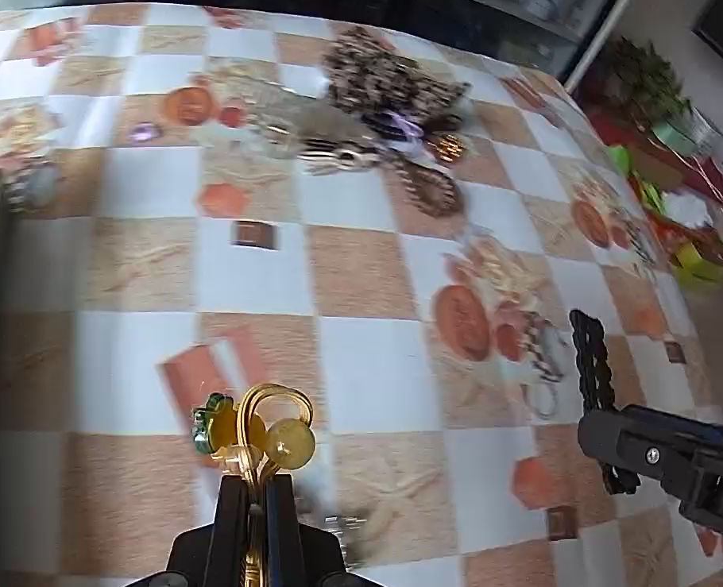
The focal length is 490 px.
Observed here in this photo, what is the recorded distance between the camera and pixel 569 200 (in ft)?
1.393

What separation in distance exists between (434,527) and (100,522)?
160mm

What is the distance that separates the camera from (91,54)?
0.348 metres

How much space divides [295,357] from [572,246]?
0.876 feet

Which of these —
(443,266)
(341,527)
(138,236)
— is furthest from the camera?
(443,266)

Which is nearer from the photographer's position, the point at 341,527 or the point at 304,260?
the point at 341,527

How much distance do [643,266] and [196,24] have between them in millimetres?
478

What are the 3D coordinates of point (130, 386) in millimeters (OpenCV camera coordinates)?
(-109, 43, 211)

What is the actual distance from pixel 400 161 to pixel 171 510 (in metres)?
0.268

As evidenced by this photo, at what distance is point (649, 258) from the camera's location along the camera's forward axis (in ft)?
1.374

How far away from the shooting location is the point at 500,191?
395mm

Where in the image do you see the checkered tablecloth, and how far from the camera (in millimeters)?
(158, 203), 276 millimeters

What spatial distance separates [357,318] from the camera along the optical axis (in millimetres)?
275

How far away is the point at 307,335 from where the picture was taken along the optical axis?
259mm

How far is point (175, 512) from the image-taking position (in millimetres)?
187

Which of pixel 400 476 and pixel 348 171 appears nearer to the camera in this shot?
pixel 400 476

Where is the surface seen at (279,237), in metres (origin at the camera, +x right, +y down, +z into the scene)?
(-0.048, -0.034, 0.290)

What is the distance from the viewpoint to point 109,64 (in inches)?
13.60
